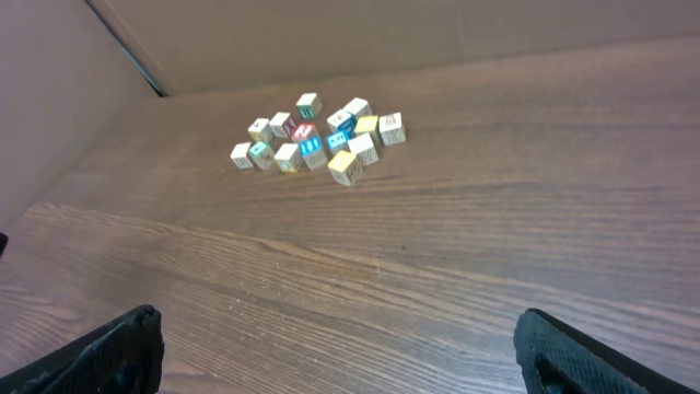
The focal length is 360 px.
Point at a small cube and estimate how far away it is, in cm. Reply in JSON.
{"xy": [343, 165], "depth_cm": 45.7}
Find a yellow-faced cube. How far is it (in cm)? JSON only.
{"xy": [288, 158], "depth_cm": 51.5}
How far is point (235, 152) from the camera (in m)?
0.576
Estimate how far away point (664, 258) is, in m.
0.285
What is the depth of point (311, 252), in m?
0.421
